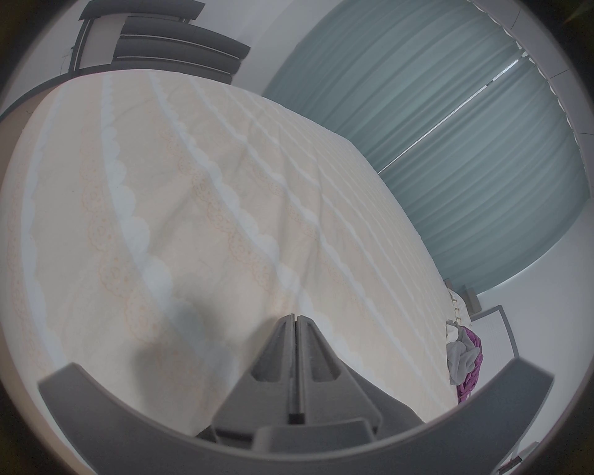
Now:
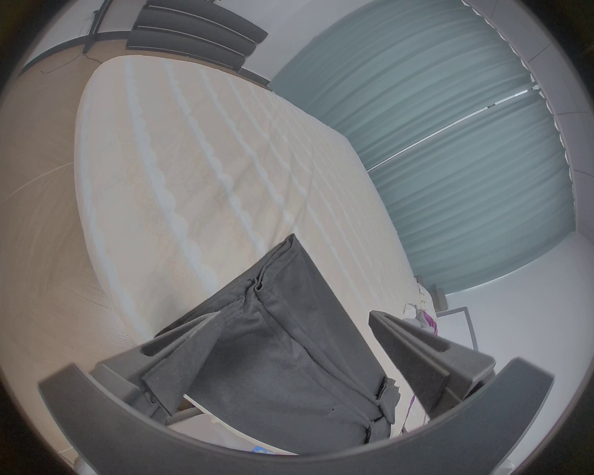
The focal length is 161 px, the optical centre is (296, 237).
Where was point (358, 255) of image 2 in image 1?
[398, 292]
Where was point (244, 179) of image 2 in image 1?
[187, 218]
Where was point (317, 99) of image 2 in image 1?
[312, 106]
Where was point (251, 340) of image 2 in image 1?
out of view
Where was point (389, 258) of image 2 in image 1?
[423, 275]
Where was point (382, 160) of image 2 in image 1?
[391, 159]
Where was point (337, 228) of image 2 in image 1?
[368, 263]
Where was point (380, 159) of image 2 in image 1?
[389, 159]
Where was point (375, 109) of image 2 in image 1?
[375, 106]
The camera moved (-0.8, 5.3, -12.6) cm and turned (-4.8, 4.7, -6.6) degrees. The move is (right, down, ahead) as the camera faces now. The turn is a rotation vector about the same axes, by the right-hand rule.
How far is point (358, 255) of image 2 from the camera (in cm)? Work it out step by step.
In image 1: (398, 292)
Lens distortion: too large to triangulate
Depth ≈ 41.1 cm
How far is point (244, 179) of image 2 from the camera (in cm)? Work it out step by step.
In image 1: (187, 218)
Lens distortion: too large to triangulate
Depth ≈ 21.8 cm
